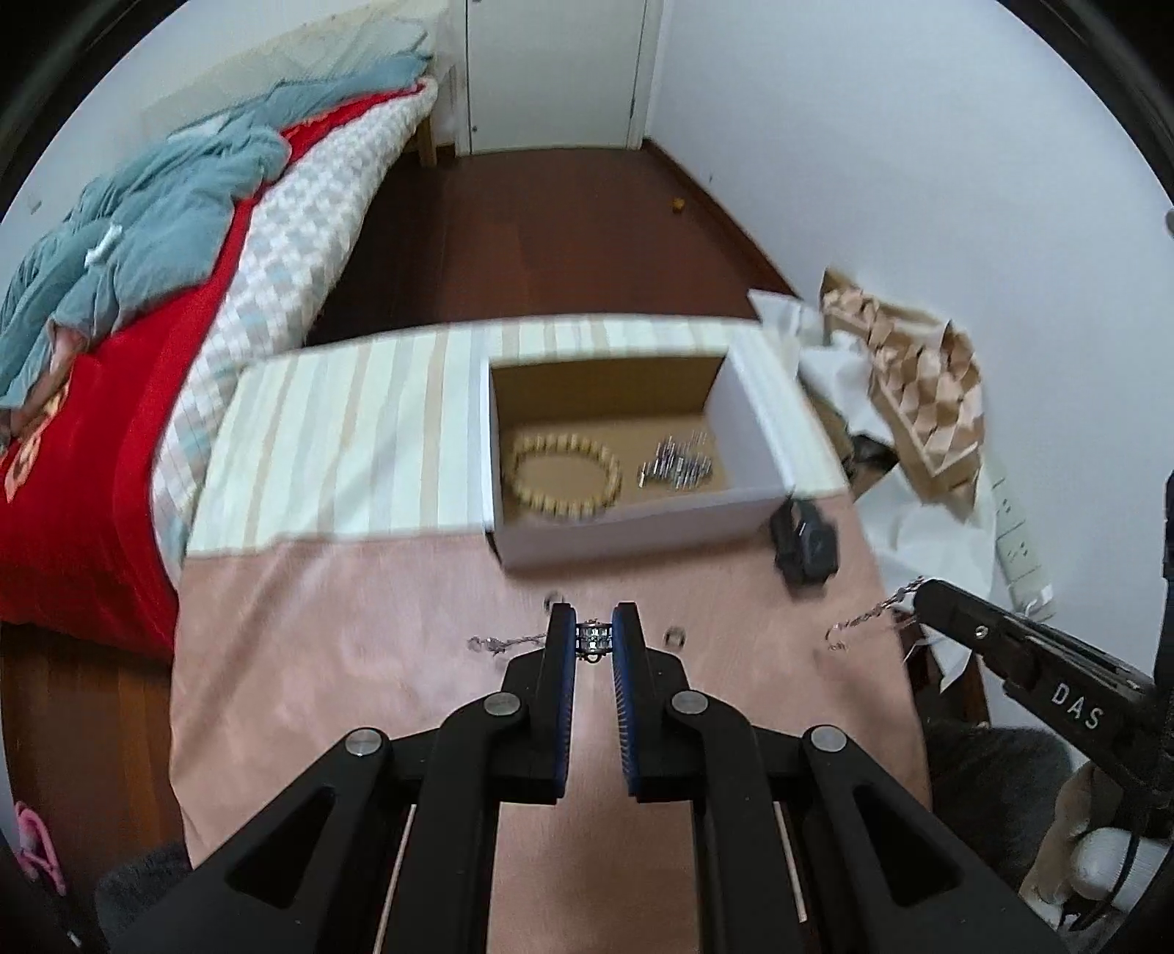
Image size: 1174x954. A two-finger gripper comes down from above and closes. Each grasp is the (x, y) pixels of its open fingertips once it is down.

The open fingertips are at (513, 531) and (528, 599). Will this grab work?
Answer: No

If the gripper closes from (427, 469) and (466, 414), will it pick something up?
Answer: No

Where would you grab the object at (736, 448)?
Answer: [[642, 561], [664, 498]]

